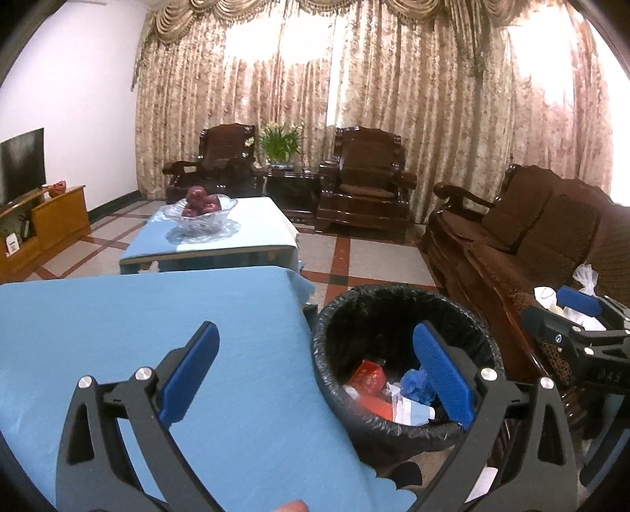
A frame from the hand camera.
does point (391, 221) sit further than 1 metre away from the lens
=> Yes.
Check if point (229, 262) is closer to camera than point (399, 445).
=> No.
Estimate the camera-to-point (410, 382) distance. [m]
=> Roughly 0.416 metres.
